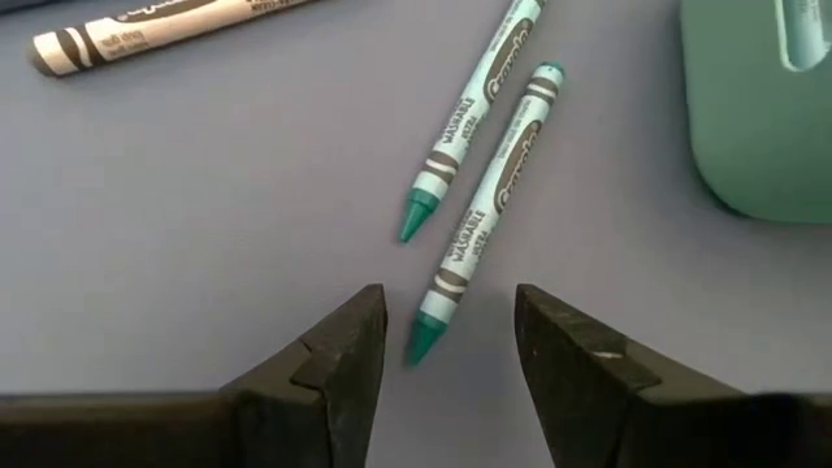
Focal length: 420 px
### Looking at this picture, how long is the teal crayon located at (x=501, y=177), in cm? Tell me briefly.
Best guess, 9.0 cm.

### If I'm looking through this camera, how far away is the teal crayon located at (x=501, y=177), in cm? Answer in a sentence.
It's 11.1 cm away.

